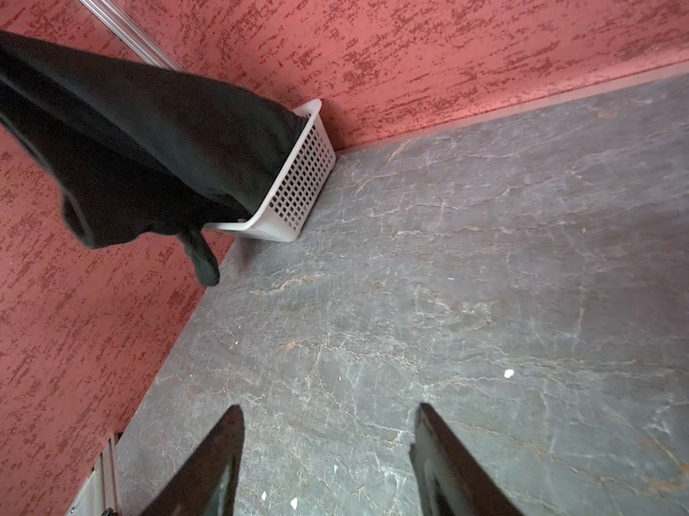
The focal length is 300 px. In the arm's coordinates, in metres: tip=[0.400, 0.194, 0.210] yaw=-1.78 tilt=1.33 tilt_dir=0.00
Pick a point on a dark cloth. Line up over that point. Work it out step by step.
Dark cloth: pixel (164, 148)
Going straight down, the gripper lands at: (504, 498)
Error right in the picture ≈ -0.225 m
Error up in the picture ≈ 0.357 m
Picture right, in the arm's axes = (cos(yaw), sin(yaw)) = (cos(-1.78), sin(-1.78)) = (-0.208, -0.978)
Picture up, in the arm's axes = (-sin(yaw), cos(yaw)) = (0.978, -0.208)
Move = error right × picture right + error up × picture up = -0.225 × (-0.208, -0.978) + 0.357 × (0.978, -0.208) = (0.396, 0.146) m
Target = tip + move = (0.400, 0.194) + (0.396, 0.146) = (0.796, 0.340) m
Distance to move = √(0.396² + 0.146²) = 0.422 m
Lined up to begin with (within 0.02 m)? 0.422 ≥ 0.02, so no
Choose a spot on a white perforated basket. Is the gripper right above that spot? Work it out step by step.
White perforated basket: pixel (274, 223)
Going straight down, the gripper lands at: (504, 498)
Error right in the picture ≈ -0.194 m
Error up in the picture ≈ 0.350 m
Picture right, in the arm's axes = (cos(yaw), sin(yaw)) = (cos(-1.78), sin(-1.78)) = (-0.208, -0.978)
Picture up, in the arm's axes = (-sin(yaw), cos(yaw)) = (0.978, -0.208)
Move = error right × picture right + error up × picture up = -0.194 × (-0.208, -0.978) + 0.350 × (0.978, -0.208) = (0.383, 0.117) m
Target = tip + move = (0.400, 0.194) + (0.383, 0.117) = (0.783, 0.311) m
Distance to move = √(0.383² + 0.117²) = 0.400 m
Lined up (within 0.02 m)? 0.400 ≥ 0.02, so no
